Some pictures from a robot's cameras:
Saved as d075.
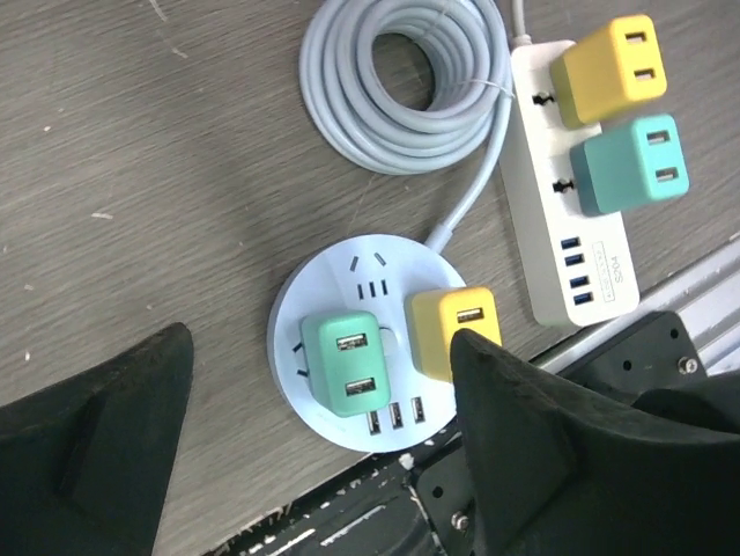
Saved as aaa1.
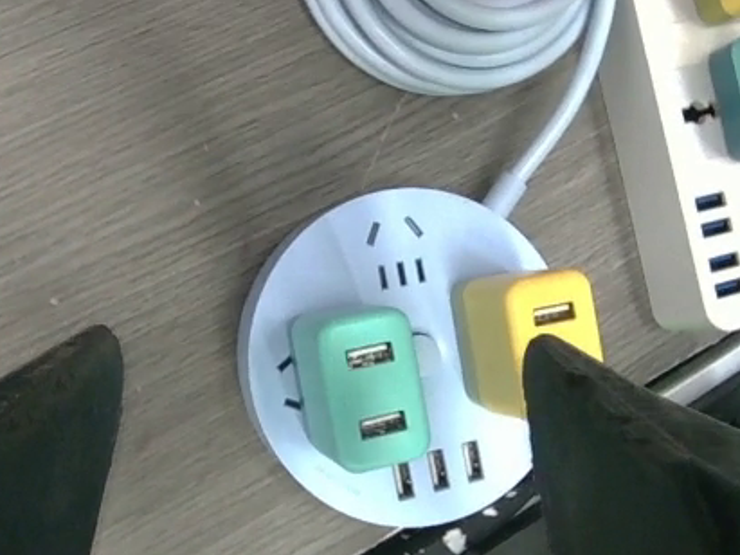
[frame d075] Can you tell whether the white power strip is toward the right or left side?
right
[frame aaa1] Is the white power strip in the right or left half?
right
